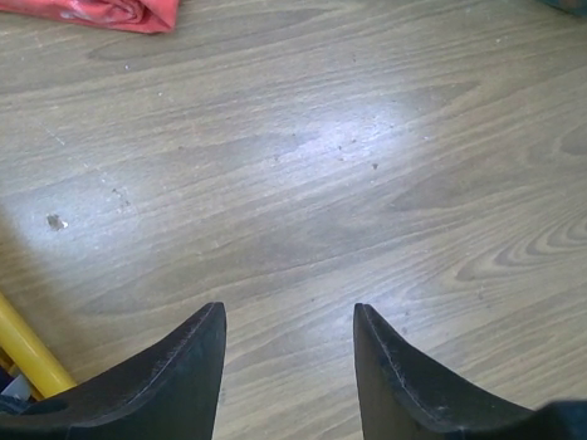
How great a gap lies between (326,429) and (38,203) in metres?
0.240

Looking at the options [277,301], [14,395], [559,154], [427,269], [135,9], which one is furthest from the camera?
[559,154]

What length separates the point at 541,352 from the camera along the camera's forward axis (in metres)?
0.382

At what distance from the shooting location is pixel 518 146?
0.381 metres

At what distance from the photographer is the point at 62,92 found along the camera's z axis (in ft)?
1.004

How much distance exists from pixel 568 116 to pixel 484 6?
0.111 metres

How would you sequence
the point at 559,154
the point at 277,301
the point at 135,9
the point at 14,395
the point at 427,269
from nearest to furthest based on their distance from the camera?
the point at 14,395 → the point at 135,9 → the point at 277,301 → the point at 427,269 → the point at 559,154

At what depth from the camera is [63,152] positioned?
305 millimetres

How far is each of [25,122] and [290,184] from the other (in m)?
0.166

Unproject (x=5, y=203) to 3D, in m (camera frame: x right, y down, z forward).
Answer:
(-0.171, -0.010, 0.297)

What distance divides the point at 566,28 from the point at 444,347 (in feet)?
0.895

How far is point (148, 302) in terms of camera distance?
314 millimetres

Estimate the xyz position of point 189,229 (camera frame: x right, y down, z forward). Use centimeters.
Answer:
(-6.7, 0.6, 32.1)

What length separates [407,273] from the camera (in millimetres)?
356

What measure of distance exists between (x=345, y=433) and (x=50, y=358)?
0.666 ft

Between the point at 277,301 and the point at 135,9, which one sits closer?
the point at 135,9

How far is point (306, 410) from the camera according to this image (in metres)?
0.336

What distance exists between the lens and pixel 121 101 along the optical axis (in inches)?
12.36

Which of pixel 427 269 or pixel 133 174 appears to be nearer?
pixel 133 174

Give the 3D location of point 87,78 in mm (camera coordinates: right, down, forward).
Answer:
(-126, -86, 310)

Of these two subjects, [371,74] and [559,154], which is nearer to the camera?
[371,74]

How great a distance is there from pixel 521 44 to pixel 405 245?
0.184 meters

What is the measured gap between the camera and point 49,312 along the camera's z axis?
0.985ft
